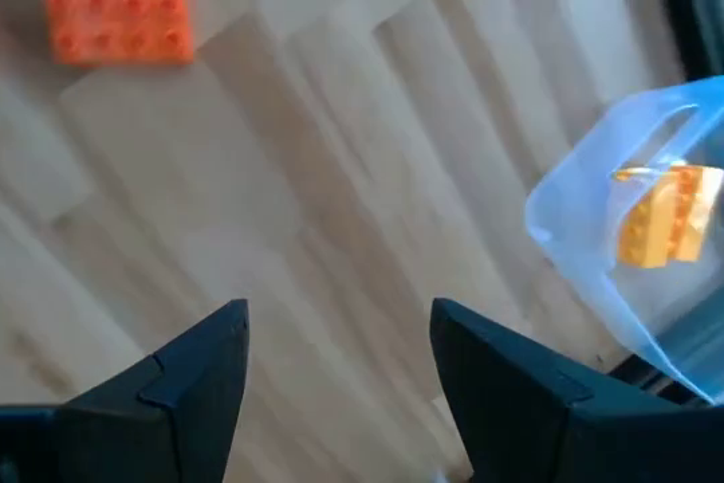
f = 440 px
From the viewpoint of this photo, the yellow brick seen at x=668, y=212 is 0.286 m away.
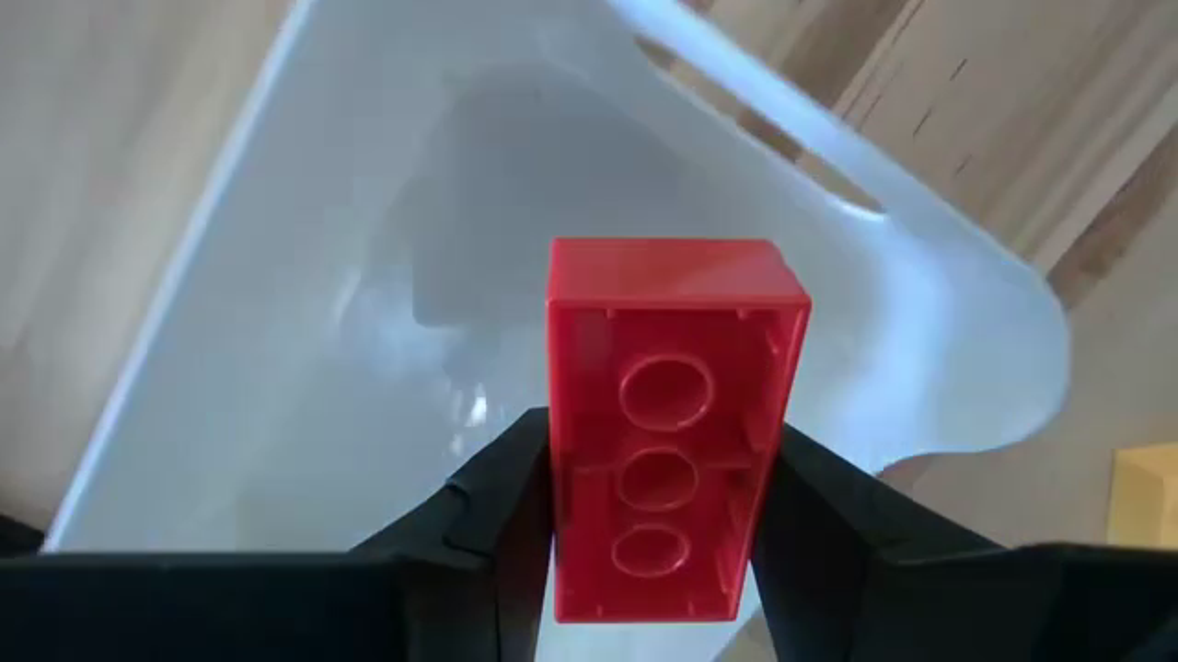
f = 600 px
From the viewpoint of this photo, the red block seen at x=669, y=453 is 0.085 m away.
